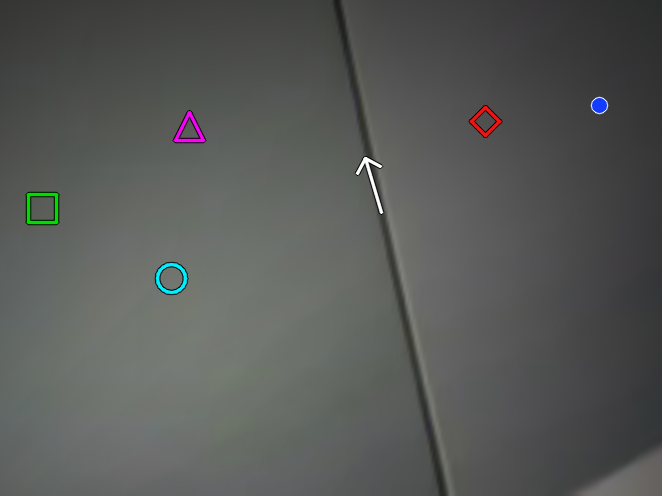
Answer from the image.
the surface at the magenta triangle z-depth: 28.8 inches
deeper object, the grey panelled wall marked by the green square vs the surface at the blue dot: the surface at the blue dot
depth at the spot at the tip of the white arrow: 31.5 inches
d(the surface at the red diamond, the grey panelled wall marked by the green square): 10.7 inches
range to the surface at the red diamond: 32.5 inches
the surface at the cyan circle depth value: 30.3 inches
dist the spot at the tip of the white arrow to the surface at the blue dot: 6.2 inches
